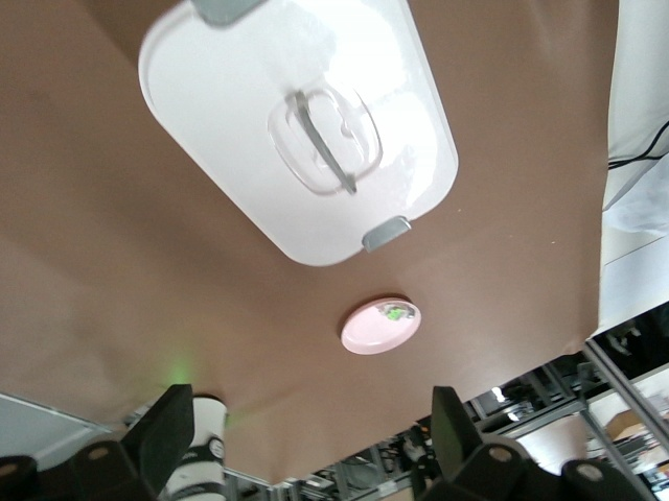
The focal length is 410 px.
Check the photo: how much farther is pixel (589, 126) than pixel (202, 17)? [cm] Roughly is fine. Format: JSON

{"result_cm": 38}

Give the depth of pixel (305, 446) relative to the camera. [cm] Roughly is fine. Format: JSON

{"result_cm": 125}

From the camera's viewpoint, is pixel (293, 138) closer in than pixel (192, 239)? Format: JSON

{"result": true}

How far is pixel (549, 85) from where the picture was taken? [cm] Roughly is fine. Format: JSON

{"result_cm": 61}

